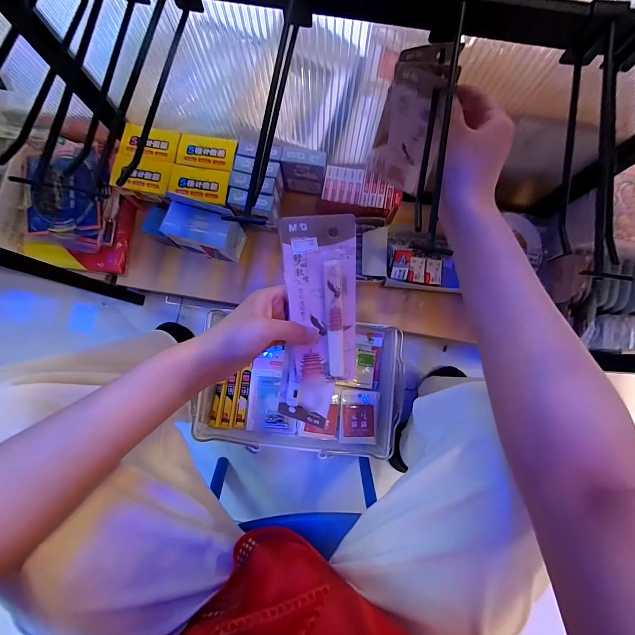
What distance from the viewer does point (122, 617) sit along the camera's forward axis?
0.28 meters

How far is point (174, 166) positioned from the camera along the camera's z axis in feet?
1.84

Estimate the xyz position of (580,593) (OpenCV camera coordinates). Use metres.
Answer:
(0.138, 0.145, 0.159)

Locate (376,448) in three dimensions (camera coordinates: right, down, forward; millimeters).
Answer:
(110, 245, 566)

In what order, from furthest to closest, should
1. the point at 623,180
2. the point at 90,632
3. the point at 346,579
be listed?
the point at 623,180
the point at 346,579
the point at 90,632

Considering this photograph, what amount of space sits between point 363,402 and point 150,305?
0.56 metres

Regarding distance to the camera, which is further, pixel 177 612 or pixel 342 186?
pixel 342 186

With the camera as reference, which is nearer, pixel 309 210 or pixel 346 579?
pixel 346 579

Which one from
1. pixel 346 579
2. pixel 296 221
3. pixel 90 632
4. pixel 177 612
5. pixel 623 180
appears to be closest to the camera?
pixel 296 221

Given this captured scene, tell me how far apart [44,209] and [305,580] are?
0.79 metres

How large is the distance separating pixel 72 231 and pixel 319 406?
612 millimetres

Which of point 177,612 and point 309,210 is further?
point 309,210

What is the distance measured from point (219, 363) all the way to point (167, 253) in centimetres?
47.5

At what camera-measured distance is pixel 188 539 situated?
0.32m

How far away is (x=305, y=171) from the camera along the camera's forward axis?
1.896 feet

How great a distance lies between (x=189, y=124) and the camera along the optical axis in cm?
58.5

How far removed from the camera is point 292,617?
0.26 metres

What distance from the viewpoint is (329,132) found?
636mm

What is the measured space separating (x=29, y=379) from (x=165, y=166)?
0.43 metres

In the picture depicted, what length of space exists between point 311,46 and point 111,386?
0.66 meters

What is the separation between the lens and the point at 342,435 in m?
0.57

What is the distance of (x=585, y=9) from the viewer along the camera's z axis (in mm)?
252

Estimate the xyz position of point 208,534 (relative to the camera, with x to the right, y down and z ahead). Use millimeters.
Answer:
(-123, 244, 341)
